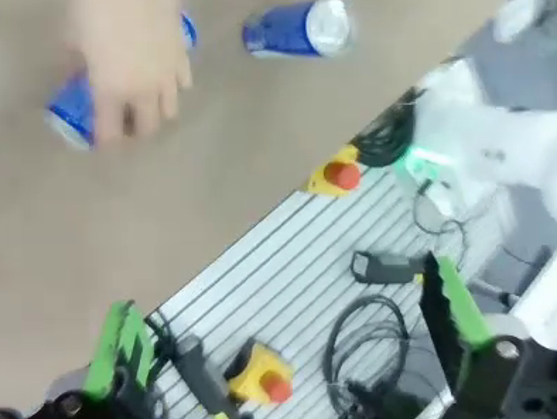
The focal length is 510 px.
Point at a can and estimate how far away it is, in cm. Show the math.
Position in the image: (308, 27)
Endpoints: (296, 3), (296, 55)
Apparent size = 55 − 3 = 52 px
Actual size ≈ 4.7 cm
Distance = focal length × actual size / apparent size = 510 × 4.7 / 52 = 46.1 cm
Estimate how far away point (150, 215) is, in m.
0.53
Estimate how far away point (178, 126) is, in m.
0.53
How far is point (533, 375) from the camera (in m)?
0.09
